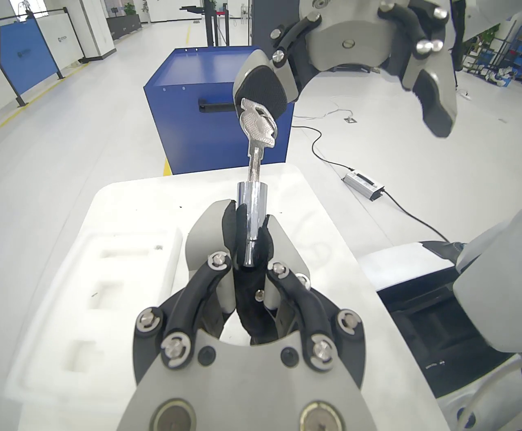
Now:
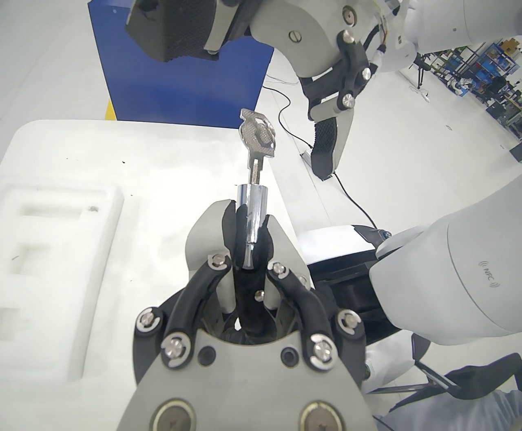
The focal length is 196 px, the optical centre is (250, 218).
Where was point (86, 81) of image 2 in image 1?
[146, 153]
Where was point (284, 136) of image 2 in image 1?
[321, 165]
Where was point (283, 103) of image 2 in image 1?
[314, 135]
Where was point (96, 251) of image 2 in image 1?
[160, 284]
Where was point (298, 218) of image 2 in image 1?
[353, 244]
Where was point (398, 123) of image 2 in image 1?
hidden
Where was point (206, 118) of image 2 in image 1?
[245, 160]
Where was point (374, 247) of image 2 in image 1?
[453, 263]
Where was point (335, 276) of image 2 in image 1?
[412, 304]
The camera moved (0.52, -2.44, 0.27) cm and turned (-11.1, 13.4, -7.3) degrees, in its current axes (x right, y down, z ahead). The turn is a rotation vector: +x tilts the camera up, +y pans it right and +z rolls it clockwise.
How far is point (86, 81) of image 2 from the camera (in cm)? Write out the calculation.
Same point in image 1: (146, 153)
Lens distortion: too large to triangulate
Depth by eye ≈ 134.9 cm
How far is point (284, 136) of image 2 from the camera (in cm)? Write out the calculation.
Same point in image 1: (321, 165)
Lens distortion: small
Without the rotation = (321, 165) rotated by (11.1, -13.4, 7.3) degrees = (284, 133)
Disparity in y = 133 − 136 = -3 px, too small to triangulate
Depth by eye ≈ 169.2 cm
